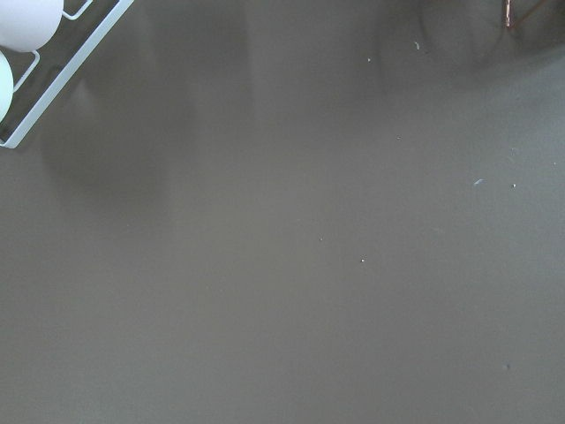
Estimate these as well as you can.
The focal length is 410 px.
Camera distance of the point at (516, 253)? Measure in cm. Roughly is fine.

37 cm.

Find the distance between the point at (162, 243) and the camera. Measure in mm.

377 mm.

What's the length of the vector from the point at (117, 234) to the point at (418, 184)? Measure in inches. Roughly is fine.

11 in.

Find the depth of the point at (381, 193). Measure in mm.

375 mm.

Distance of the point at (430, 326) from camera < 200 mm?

Nope.

